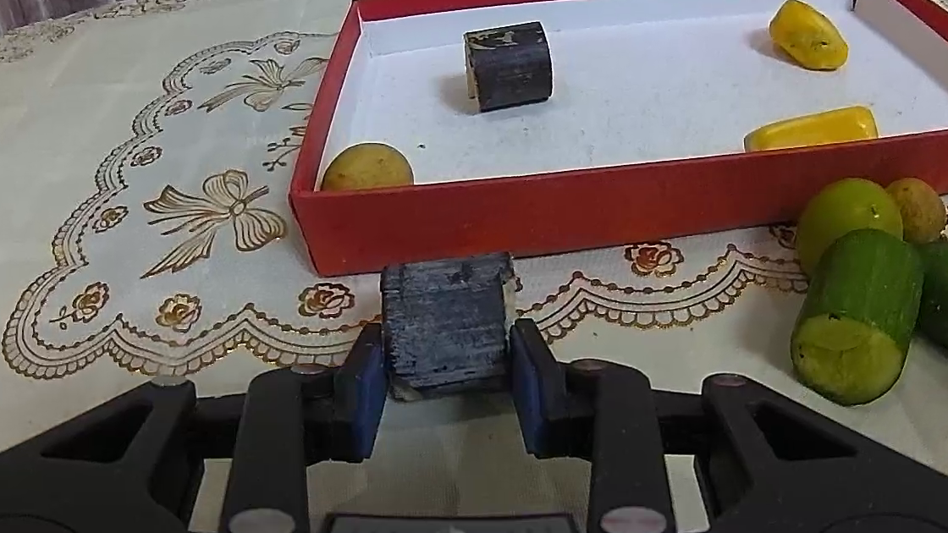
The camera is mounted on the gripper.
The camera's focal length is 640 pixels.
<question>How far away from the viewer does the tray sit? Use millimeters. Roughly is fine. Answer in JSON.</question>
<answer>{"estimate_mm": 301}</answer>
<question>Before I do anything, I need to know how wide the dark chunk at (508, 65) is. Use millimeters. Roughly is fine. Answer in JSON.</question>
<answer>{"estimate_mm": 36}</answer>
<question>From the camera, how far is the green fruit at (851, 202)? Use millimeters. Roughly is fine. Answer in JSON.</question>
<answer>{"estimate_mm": 159}</answer>
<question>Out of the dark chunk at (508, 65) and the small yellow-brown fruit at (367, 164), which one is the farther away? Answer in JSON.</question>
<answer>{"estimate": "dark chunk"}</answer>
